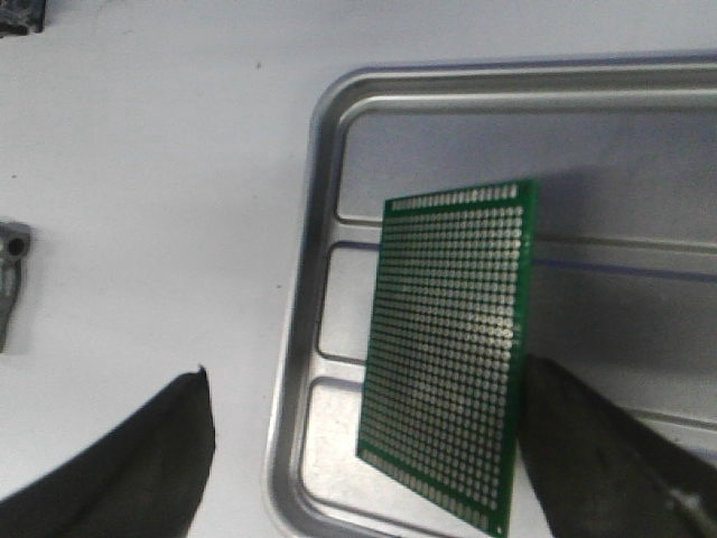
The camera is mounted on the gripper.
Measured sideways from the fingers, the position of the shallow grey metal tray at (616,139) is 7.0cm to the right.
Going by the hand-eye camera, the hand must shift toward the shallow grey metal tray at (616,139) up.
For the fingertips to be even with the shallow grey metal tray at (616,139), the arm must advance 6.0cm.
